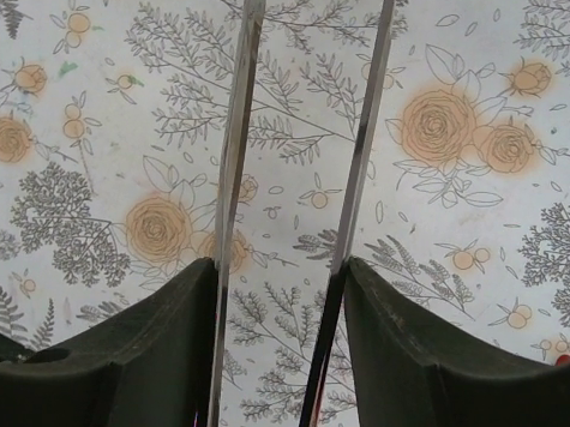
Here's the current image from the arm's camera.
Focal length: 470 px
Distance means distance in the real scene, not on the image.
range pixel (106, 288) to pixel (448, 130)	8.8 inches
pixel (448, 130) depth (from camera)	10.3 inches
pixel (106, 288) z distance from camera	11.4 inches
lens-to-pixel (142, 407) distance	2.9 inches
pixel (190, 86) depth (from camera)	10.6 inches
